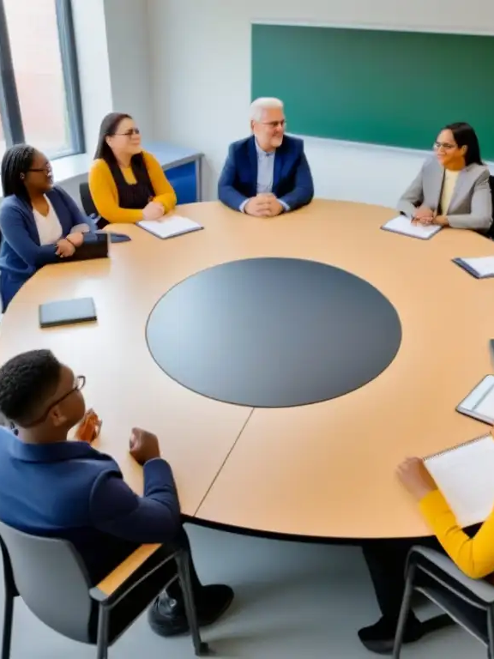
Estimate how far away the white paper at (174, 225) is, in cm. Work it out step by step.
Edges: (137, 223), (202, 227)
True size ≈ 35.8 cm
Size in the image = sqrt((202 - 137)^2 + (227 - 223)^2) = 65 px
Focal length ≈ 680 px
Depth = focal length * true size / size in the image = 680 * 35.8 / 65 = 374.5 cm
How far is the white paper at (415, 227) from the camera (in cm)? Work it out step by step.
Edges: (387, 221), (436, 233)
True size ≈ 27.5 cm
Size in the image = sqrt((436 - 387)^2 + (233 - 221)^2) = 50 px
Depth = focal length * true size / size in the image = 680 * 27.5 / 50 = 374.0 cm
